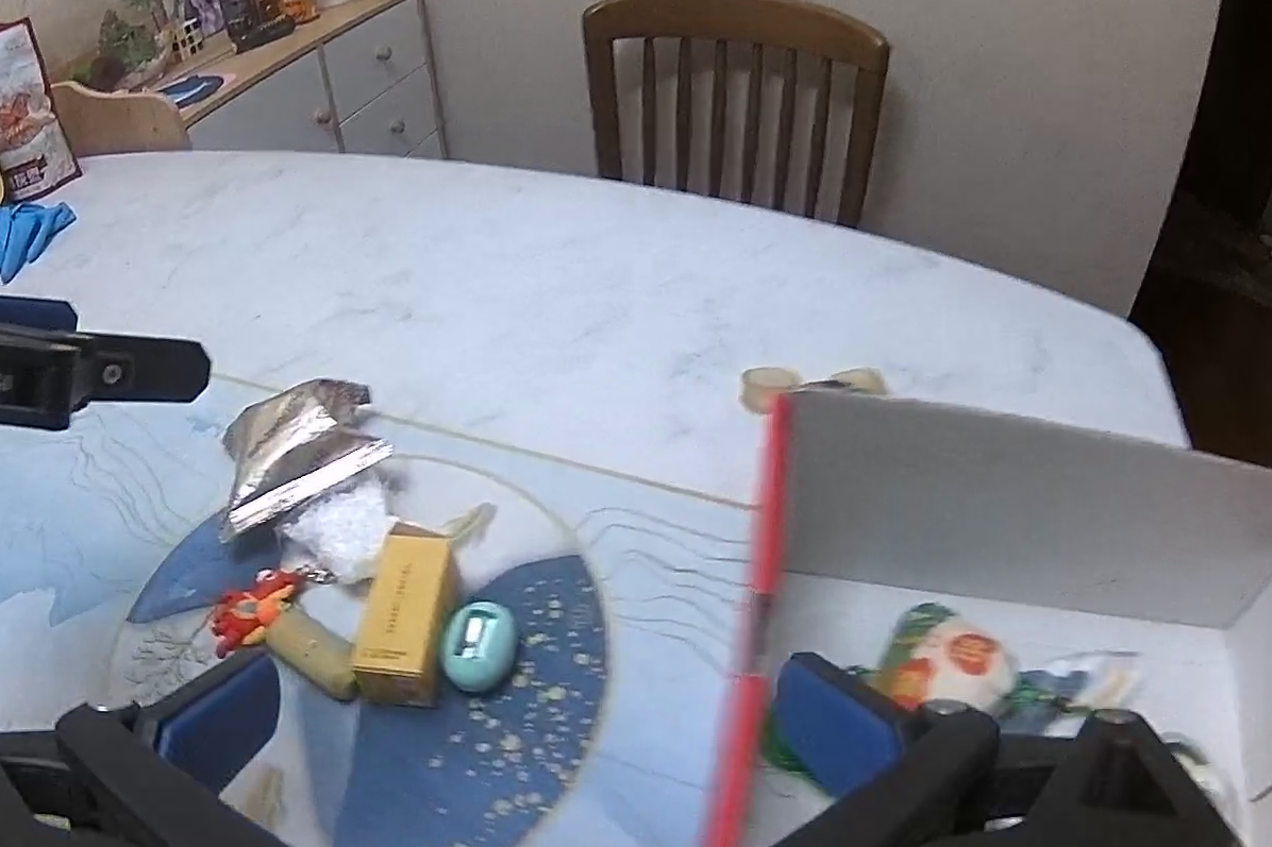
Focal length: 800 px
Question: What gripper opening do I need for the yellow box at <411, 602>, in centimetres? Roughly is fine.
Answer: Maybe 3 cm.

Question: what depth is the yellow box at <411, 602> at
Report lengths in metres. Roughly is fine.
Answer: It's 0.33 m away.

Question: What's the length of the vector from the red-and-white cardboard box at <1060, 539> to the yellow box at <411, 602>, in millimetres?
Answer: I'd say 288 mm.

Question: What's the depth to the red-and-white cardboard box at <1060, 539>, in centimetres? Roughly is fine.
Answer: It's 29 cm away.

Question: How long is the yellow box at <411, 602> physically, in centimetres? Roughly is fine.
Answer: 8 cm.

